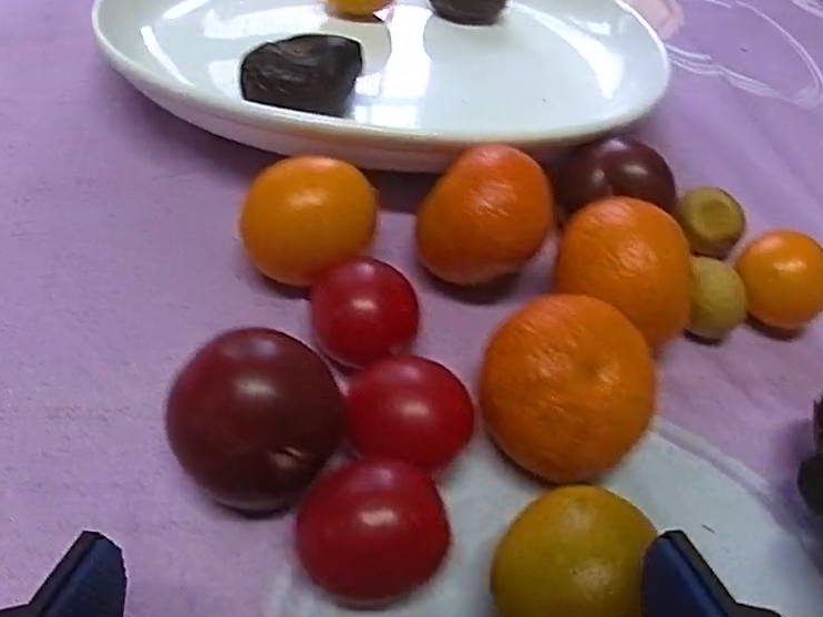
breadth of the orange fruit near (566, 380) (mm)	44
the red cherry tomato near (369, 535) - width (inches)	1.2
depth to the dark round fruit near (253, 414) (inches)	5.4
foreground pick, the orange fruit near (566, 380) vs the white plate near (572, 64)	orange fruit
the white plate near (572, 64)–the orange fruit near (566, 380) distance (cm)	21.6
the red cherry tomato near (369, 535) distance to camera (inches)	5.2
